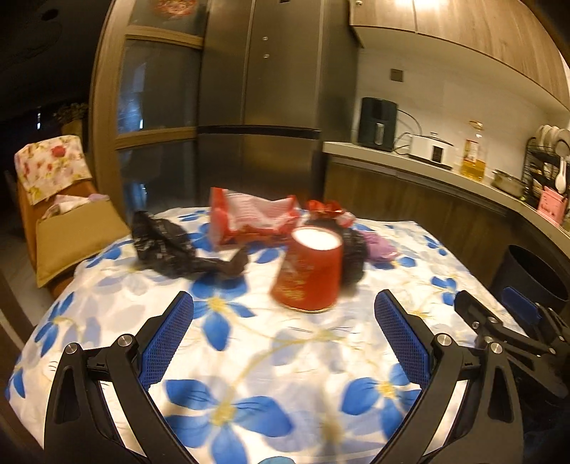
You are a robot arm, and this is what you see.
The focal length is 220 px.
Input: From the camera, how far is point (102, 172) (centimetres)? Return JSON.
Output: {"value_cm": 74.0}
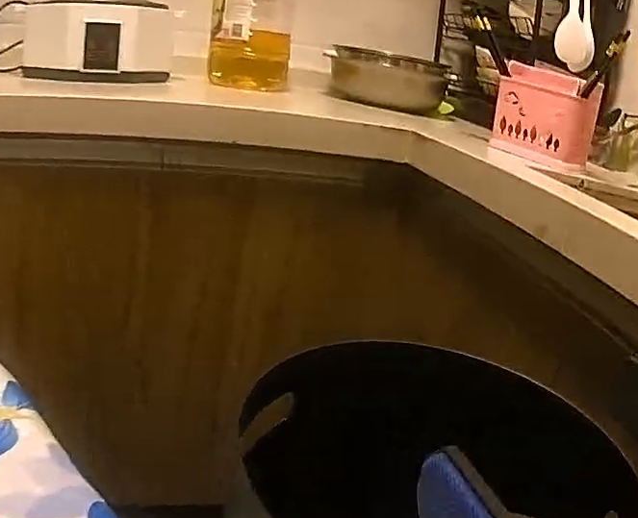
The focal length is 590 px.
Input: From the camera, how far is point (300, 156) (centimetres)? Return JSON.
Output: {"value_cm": 82.2}
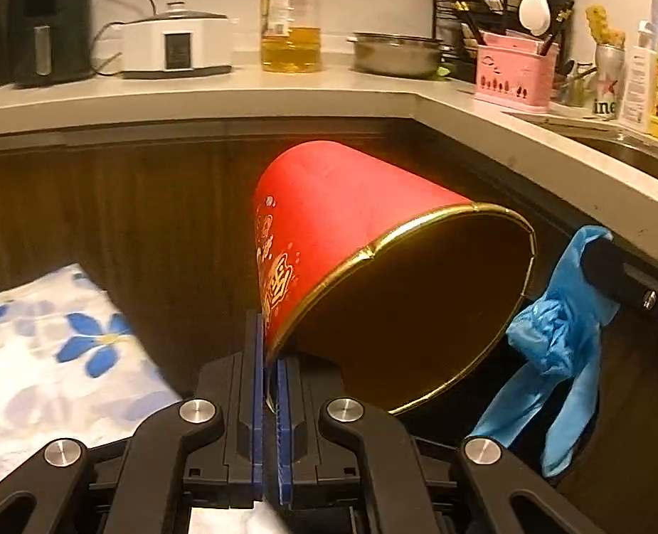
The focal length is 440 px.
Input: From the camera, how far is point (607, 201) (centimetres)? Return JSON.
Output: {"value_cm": 36.7}
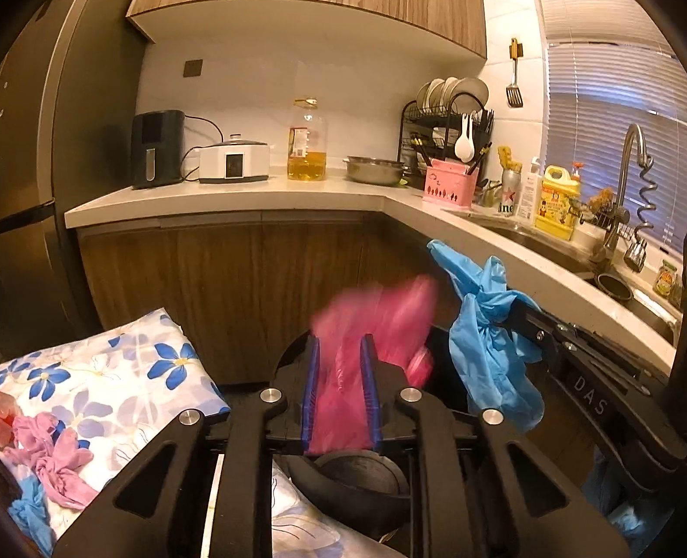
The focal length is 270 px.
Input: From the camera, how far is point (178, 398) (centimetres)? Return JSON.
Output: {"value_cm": 25.8}
